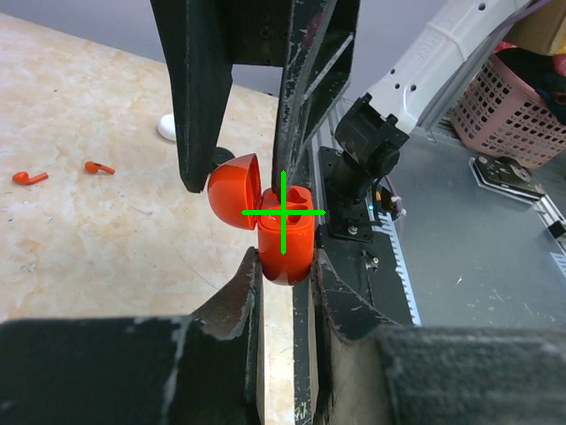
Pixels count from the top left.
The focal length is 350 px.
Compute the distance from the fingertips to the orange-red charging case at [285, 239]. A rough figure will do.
approx. 36 mm
